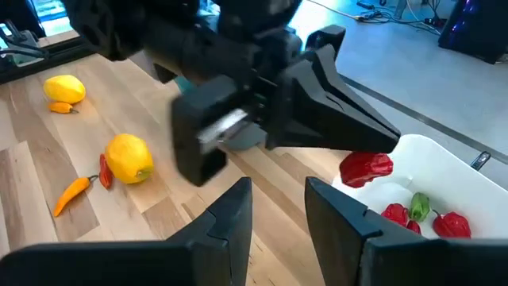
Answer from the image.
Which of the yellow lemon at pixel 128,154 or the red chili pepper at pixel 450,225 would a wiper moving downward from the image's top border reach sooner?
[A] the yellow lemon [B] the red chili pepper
[A] the yellow lemon
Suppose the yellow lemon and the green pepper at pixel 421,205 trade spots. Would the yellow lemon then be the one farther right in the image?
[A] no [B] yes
[B] yes
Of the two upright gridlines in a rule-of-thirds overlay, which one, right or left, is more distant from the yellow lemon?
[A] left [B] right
[B] right
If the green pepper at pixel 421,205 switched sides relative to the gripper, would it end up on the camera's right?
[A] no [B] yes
[A] no
